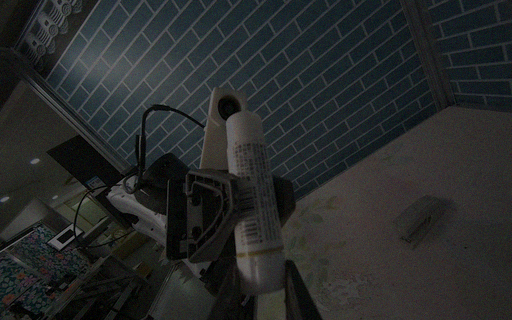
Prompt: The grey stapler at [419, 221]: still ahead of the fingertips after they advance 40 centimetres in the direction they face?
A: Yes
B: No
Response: B

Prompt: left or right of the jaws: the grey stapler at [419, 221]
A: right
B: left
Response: A

